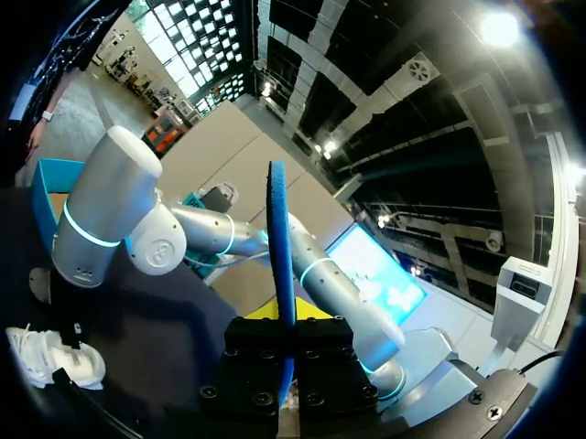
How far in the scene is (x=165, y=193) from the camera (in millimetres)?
2127

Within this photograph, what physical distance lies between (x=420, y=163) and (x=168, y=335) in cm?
612.8

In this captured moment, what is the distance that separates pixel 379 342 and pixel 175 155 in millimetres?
2748

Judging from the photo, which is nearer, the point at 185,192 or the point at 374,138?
the point at 185,192

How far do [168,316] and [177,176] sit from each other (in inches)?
83.81

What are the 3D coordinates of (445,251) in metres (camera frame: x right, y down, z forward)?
(6.169, 1.072, 5.893)

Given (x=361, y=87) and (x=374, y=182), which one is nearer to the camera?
(x=361, y=87)

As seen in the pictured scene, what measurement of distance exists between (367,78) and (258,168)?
4316 mm

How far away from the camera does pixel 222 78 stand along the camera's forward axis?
635.6 cm

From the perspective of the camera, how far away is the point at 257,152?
2.181m

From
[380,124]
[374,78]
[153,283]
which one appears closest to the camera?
[153,283]

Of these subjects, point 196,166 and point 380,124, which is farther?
point 380,124

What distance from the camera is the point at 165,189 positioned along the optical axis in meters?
2.125

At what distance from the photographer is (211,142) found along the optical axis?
2.148 meters

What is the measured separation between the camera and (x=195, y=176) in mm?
2142

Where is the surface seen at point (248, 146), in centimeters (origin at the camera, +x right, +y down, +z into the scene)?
(-51.6, -93.9, 217.5)

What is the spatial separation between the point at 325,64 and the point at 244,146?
458.8cm

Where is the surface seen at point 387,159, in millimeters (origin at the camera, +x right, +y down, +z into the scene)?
(3280, -2203, 5747)

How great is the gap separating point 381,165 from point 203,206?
21.185 feet

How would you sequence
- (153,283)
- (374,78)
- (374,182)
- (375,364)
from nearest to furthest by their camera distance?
(375,364) < (153,283) < (374,78) < (374,182)

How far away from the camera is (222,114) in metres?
2.155

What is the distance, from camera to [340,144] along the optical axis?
7.046 meters

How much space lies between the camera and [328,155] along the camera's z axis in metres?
8.164
